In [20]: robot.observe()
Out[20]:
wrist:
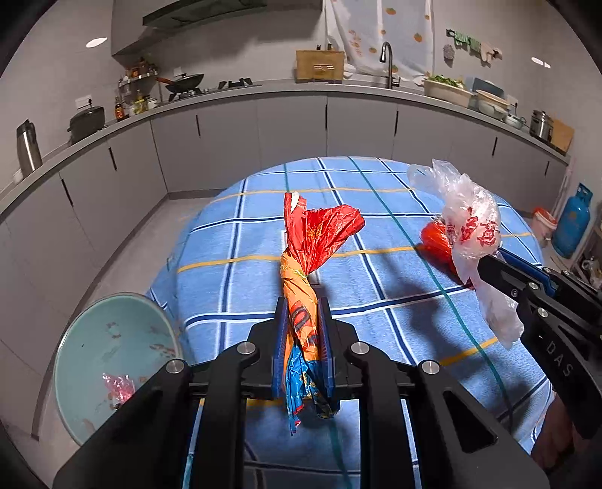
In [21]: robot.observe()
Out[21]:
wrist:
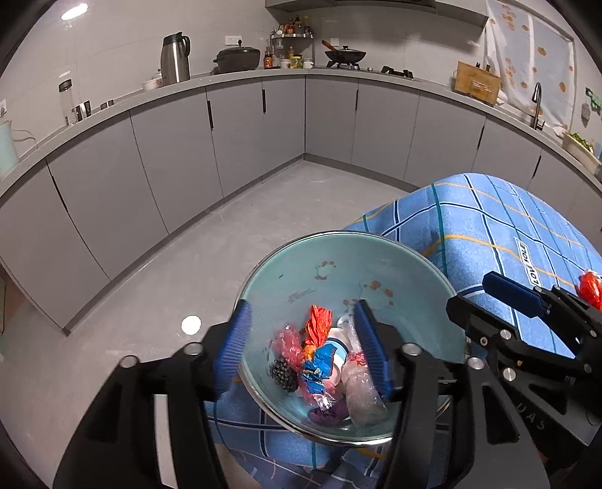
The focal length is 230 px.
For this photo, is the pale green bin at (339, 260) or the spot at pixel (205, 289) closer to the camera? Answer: pale green bin at (339, 260)
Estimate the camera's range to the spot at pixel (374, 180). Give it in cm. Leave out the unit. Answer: 159.2
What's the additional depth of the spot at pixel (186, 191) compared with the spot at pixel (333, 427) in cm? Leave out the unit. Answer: 78.8
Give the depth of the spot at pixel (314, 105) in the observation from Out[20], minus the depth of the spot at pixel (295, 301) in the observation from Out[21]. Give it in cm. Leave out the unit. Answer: 86.7
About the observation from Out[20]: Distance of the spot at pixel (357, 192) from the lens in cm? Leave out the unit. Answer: 39.0
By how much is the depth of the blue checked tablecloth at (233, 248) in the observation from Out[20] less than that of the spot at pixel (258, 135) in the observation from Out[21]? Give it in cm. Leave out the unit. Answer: 99.7
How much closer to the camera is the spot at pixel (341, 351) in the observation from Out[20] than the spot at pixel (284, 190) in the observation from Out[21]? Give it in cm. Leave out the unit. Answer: 140.0
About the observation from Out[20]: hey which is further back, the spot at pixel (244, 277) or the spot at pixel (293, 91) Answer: spot at pixel (293, 91)
